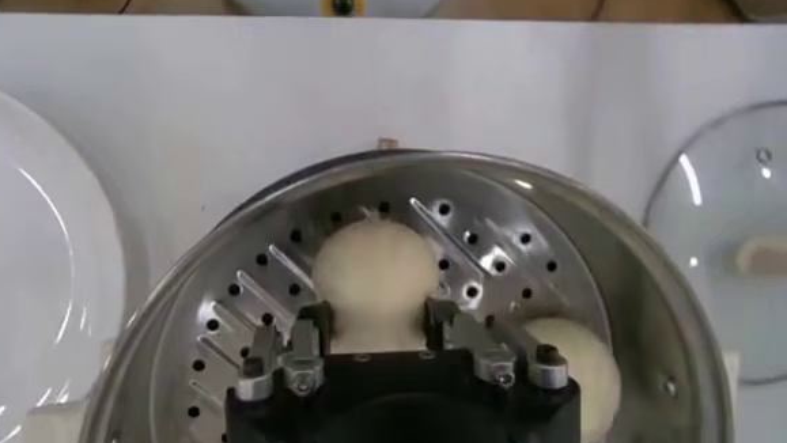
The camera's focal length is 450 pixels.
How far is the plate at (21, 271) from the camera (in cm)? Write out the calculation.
Actual span ≈ 26.8 cm
Edges: (21, 105), (21, 420)
Span in pixels = 420 - 105 = 315 px
Depth = focal length × actual span / span in pixels = 450 × 26.8 / 315 = 38.3 cm
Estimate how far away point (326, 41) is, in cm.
38.3
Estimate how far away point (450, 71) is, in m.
0.398
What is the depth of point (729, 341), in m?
0.467
